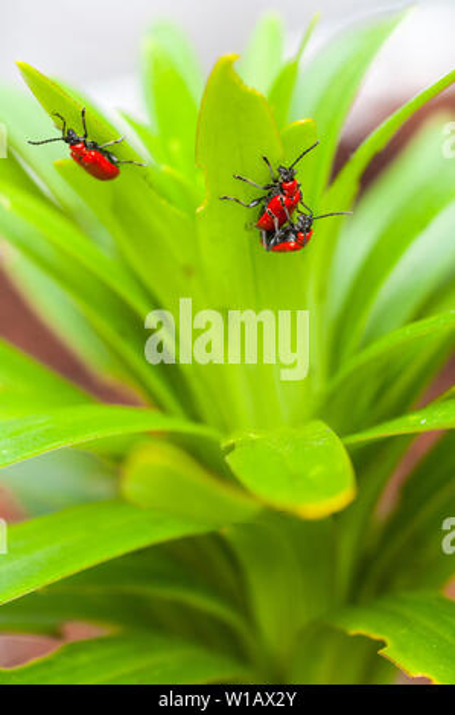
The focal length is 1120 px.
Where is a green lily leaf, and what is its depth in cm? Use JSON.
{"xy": [221, 163], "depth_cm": 11.7}
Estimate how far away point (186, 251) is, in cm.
13.1
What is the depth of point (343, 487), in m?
0.109
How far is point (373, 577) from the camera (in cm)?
15.3
